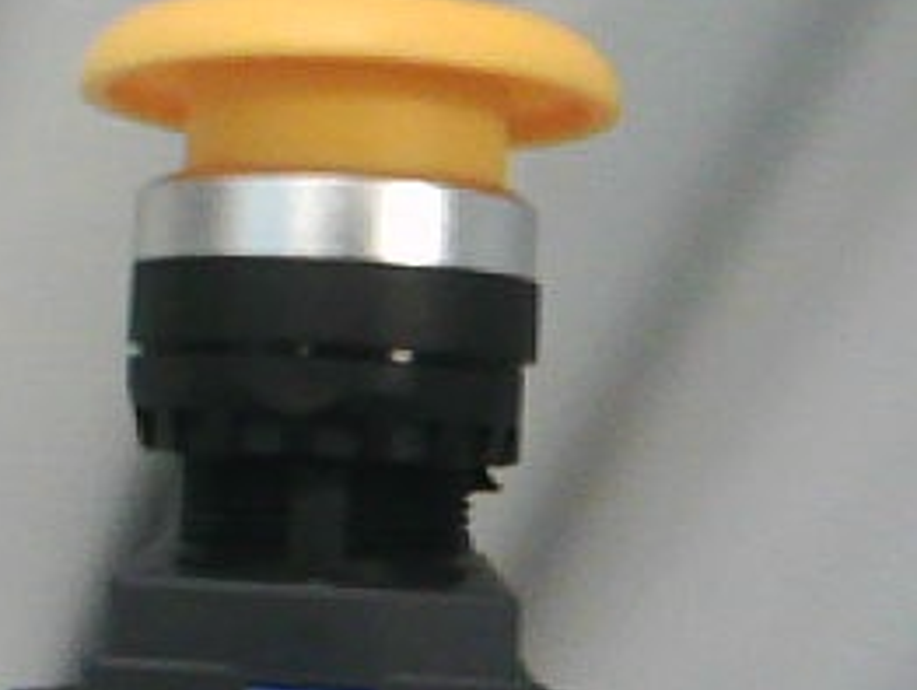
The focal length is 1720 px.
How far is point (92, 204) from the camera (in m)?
0.407
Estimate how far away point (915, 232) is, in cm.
34.3
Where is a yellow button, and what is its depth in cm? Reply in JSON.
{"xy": [397, 82], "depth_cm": 11.0}
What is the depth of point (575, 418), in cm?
39.3
